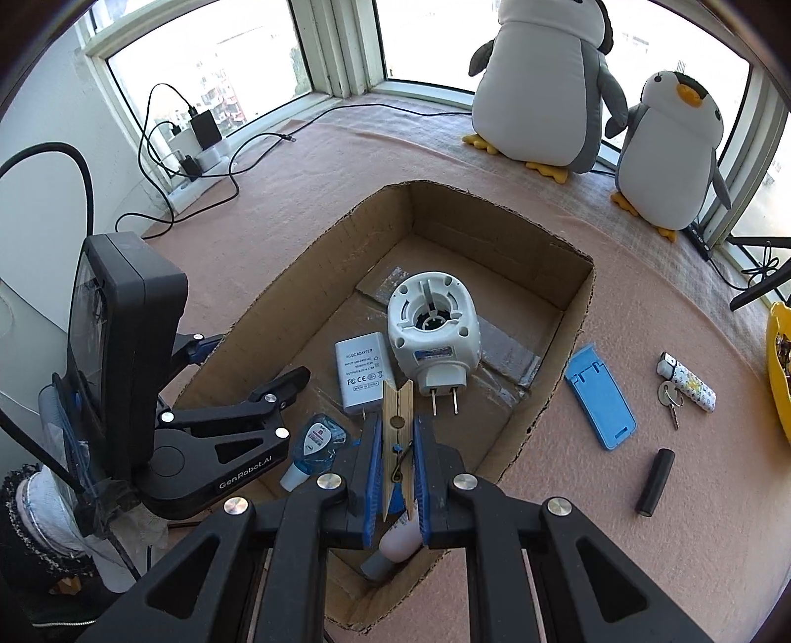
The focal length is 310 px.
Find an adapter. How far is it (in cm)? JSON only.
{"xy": [364, 362], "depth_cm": 19.3}
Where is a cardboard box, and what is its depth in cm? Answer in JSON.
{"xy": [528, 282], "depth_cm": 22.3}
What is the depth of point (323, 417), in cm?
18.5
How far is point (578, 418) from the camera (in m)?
0.185
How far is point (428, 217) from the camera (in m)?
0.246
